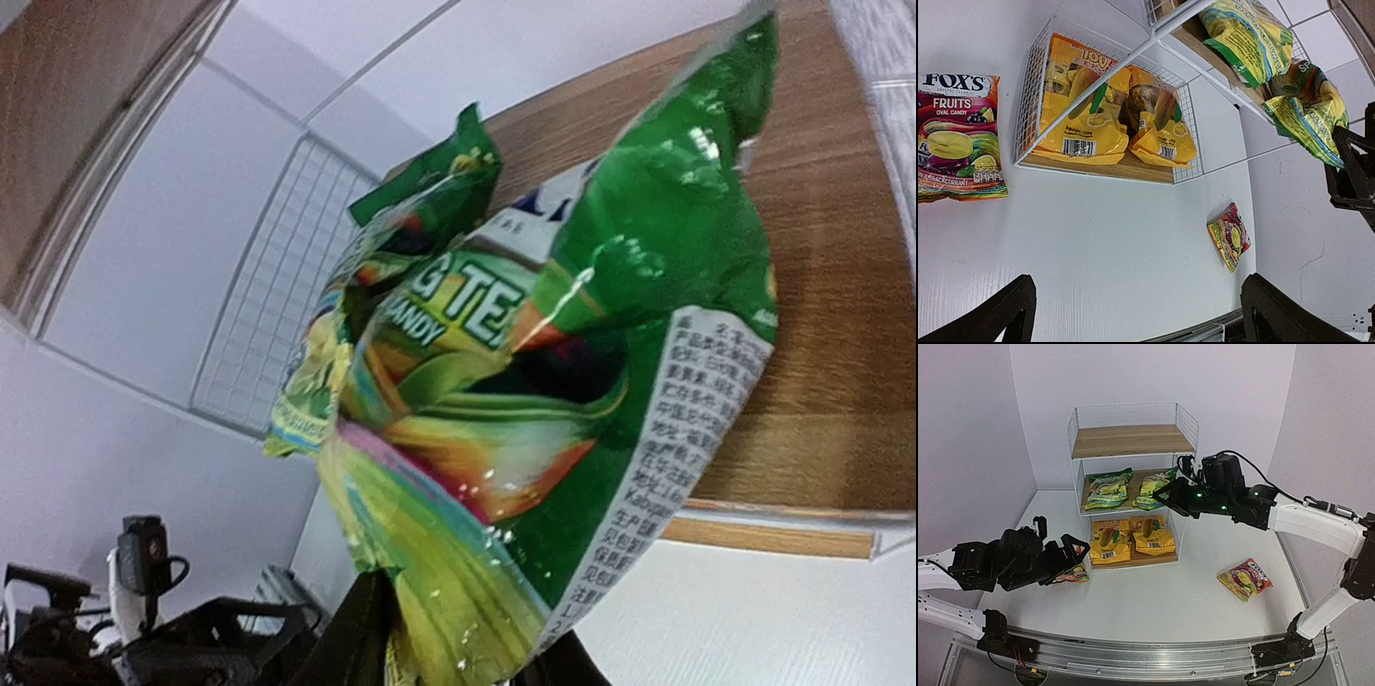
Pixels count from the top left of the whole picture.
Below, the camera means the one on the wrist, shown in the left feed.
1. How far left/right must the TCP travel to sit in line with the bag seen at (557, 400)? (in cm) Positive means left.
-1.7
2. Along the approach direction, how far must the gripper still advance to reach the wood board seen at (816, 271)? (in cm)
3.7
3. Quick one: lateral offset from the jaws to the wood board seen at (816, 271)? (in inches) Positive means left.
-3.8
